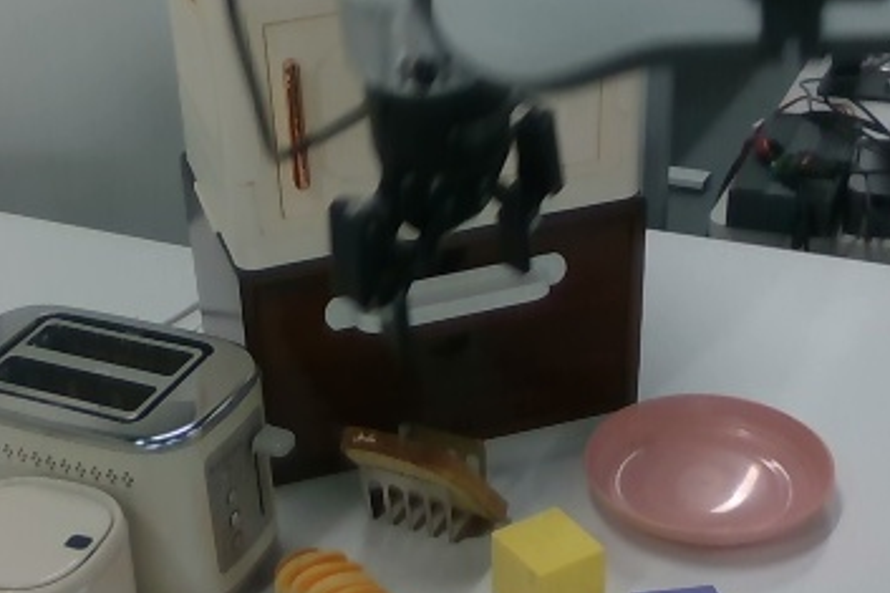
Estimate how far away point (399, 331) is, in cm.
85.7
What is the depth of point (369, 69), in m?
0.752
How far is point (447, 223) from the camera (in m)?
0.821
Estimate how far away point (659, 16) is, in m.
0.580
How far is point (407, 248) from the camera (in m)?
0.823
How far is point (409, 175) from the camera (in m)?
0.790
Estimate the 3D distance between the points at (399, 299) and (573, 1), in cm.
27.7
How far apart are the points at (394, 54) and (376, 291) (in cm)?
13.8
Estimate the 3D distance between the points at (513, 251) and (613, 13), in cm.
32.1
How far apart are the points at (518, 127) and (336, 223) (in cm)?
11.9
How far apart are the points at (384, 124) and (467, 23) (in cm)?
18.0
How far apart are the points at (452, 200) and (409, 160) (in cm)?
4.1
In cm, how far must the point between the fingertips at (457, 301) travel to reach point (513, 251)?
4.6
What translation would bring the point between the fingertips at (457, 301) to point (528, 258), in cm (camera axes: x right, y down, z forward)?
4.1, -2.5, 0.4
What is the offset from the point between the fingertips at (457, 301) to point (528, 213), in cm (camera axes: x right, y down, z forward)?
3.8, -4.9, -1.9
